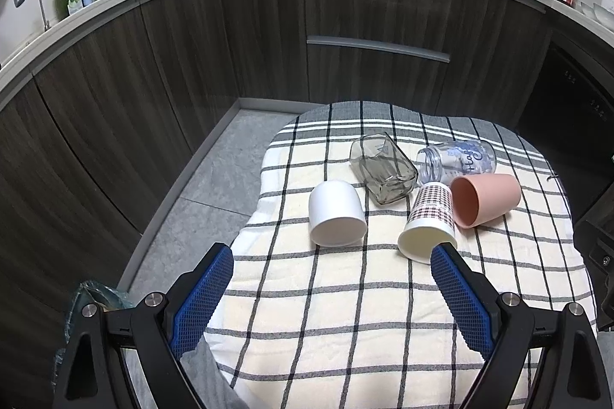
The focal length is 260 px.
### If you were moving the patterned paper cup near x=428, y=227 instead, would you move it left or right, as the camera sees it, to put it dead centre?
Left.

### Suppose the image were accidentally flipped horizontally. Would the white cup near x=337, y=212 then show up to the left or right of the pink cup near x=486, y=198?
Right.

### If this photo were mirrored horizontally, which would appear on the left, the white cup near x=337, y=212 or the pink cup near x=486, y=198?
The pink cup.

